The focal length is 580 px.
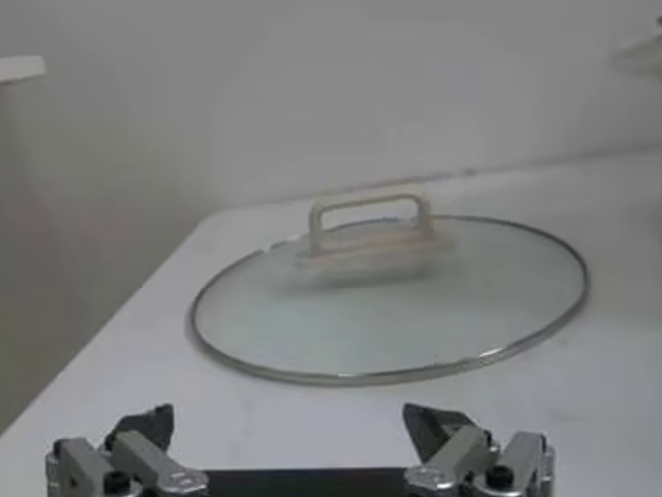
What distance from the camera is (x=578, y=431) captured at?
26.2cm

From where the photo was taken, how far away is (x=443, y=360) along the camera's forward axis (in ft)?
1.076

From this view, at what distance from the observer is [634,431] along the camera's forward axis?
0.258 metres

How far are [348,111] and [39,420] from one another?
50.8 cm

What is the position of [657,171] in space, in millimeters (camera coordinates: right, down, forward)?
(317, -74, 617)

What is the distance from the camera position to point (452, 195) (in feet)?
2.141

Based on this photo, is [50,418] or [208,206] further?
[208,206]

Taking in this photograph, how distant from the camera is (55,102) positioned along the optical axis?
28.55 inches

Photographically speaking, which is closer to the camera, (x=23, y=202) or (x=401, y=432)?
(x=401, y=432)

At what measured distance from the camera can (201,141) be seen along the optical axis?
0.732m

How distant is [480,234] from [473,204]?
0.360 feet

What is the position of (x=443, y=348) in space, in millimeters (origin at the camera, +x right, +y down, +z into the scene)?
(63, 58, 340)

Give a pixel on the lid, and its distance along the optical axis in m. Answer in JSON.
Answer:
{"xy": [388, 292], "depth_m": 0.426}

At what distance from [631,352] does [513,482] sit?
0.629ft

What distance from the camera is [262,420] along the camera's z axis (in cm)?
29.8

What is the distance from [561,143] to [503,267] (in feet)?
1.105

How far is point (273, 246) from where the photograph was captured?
0.565 metres
